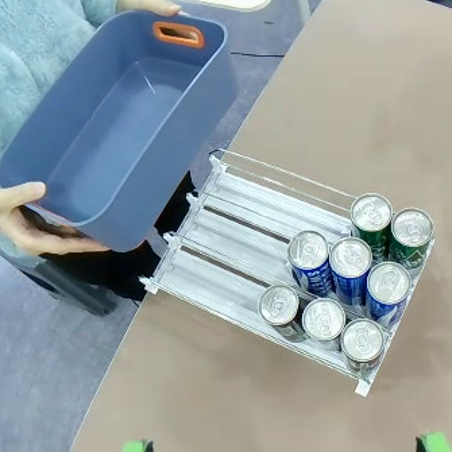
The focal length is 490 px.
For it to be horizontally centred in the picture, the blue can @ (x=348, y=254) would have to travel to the left.
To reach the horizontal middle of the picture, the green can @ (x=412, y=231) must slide left.
